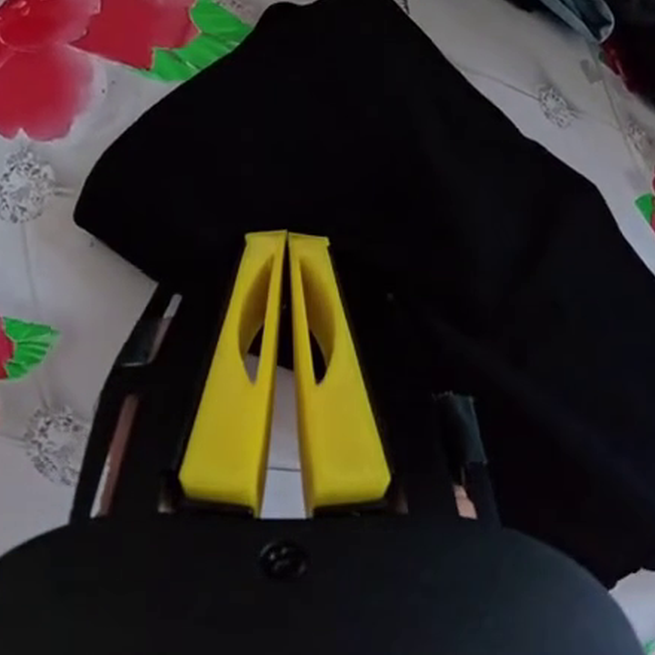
> What depth would a depth sensor at the camera report for pixel (637, 227)? Tell me briefly.
It's roughly 313 millimeters from the lens.
> Find the distance between pixel (18, 475) and the camera. Tell me briefly.
The camera is 165 millimeters from pixel (18, 475).
> Please tell me the depth of pixel (34, 521) as seen from the camera. Tell me briefly.
166 millimeters or so.
> Could you estimate how far pixel (533, 21) is from the camera? Tell me briefly.
302 millimeters from the camera.
> Judging from the image, how far is pixel (37, 432) from pixel (533, 21)? Tell me briefly.
494 millimeters
